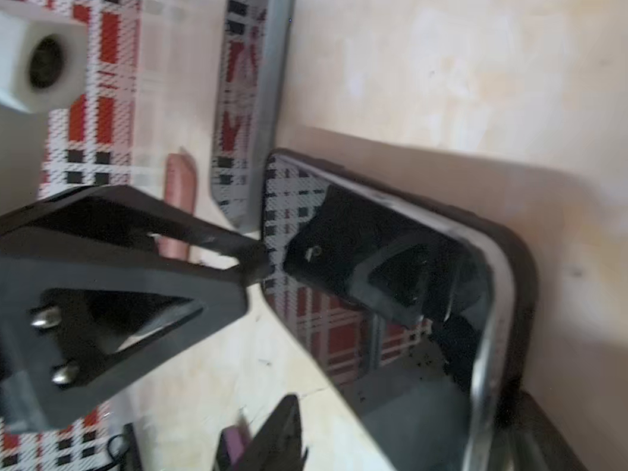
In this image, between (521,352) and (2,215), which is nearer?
(521,352)

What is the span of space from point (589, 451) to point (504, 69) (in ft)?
0.291

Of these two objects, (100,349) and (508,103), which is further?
(100,349)

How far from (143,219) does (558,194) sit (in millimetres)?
172

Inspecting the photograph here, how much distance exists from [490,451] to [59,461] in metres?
0.928

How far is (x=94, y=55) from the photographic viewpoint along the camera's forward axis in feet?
2.133

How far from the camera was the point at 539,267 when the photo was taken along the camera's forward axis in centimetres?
9.1

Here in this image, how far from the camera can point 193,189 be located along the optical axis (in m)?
0.361

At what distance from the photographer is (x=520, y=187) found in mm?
94

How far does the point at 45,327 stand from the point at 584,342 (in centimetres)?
16.8

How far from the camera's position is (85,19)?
631 mm

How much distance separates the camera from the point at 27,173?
0.188 meters

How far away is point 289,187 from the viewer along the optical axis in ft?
0.557

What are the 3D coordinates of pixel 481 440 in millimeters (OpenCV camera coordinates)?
(40, 45, 94)

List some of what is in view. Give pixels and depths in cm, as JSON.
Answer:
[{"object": "black case", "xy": [524, 277], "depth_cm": 8.9}]

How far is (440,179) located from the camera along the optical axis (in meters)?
0.118

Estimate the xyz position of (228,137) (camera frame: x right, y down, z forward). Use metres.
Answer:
(-0.048, -0.056, 0.251)
